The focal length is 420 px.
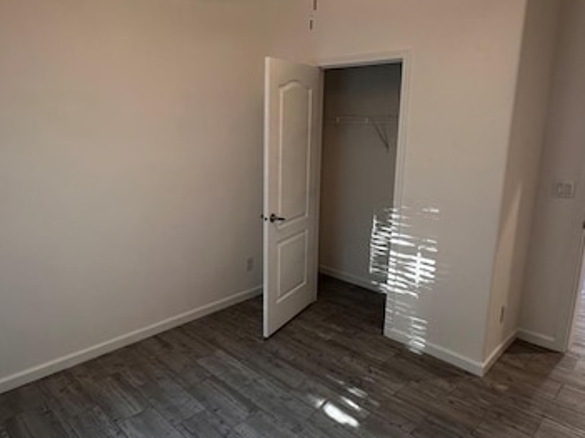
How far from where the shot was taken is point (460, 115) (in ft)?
8.35

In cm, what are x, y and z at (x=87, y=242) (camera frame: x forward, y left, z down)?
(248, 128, 14)

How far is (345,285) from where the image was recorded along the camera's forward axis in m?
4.11

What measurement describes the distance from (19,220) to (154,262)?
93cm

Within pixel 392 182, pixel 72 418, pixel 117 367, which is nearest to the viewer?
pixel 72 418

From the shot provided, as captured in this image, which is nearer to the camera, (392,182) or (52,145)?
(52,145)

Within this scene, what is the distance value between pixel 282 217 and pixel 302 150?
540 mm

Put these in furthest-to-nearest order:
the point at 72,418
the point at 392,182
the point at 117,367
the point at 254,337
the point at 392,182, the point at 254,337, the point at 117,367, the point at 72,418

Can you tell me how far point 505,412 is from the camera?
7.99 ft

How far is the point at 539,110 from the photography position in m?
2.73

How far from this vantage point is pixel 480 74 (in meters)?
2.44

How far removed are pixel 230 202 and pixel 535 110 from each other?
214 cm

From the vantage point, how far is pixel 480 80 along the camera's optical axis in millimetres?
2444

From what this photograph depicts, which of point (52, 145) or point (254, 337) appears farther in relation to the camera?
point (254, 337)

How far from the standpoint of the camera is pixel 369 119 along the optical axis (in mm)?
3786

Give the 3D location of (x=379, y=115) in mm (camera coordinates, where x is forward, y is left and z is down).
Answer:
(3726, -738, -916)

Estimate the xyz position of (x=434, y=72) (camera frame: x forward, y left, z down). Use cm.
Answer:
(260, -84, -90)

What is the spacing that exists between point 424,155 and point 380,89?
3.92 feet

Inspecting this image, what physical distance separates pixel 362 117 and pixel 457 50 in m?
1.36

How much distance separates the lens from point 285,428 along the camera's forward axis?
2.19 metres

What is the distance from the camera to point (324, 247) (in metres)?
4.35

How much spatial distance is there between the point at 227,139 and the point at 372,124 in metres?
1.38
